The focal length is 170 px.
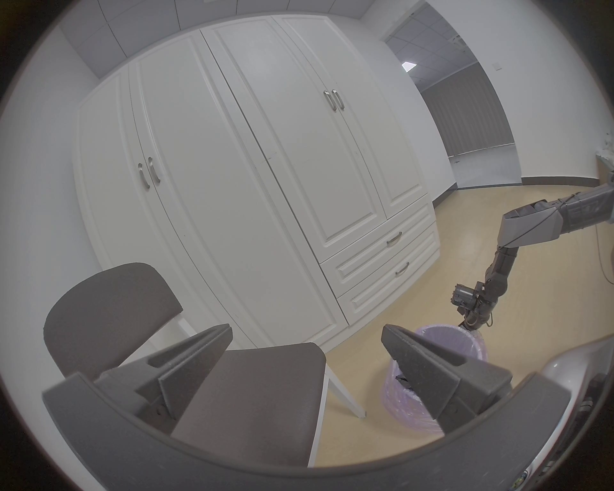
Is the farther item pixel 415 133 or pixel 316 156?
pixel 415 133

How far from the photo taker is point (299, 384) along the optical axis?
23.0 cm

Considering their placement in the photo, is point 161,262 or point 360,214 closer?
point 161,262

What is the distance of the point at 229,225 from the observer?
533 millimetres

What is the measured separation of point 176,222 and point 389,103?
3.943 ft

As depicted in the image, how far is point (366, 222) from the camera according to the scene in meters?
0.70

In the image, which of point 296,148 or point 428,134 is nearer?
point 296,148

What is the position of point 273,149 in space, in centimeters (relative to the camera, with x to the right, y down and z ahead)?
(-12.0, -35.1, 54.5)

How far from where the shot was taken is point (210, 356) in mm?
68

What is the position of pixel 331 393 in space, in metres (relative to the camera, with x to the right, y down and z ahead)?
(0.101, 0.607, 0.534)

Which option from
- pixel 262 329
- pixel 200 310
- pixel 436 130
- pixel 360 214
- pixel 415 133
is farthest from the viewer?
pixel 436 130

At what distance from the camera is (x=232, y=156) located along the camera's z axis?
503mm

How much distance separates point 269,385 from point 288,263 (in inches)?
16.44

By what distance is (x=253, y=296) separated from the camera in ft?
1.93

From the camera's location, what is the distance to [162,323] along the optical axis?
330 mm

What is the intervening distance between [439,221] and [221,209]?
1.82 meters

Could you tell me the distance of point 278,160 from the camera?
1.822 ft

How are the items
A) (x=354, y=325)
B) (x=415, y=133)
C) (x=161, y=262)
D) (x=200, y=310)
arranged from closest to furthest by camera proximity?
(x=161, y=262)
(x=200, y=310)
(x=354, y=325)
(x=415, y=133)

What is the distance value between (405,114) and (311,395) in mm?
2347

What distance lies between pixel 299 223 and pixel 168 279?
52.8cm

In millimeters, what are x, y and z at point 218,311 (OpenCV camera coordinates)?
(-331, 244, 554)

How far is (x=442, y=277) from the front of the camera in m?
0.78

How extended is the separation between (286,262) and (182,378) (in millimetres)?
568
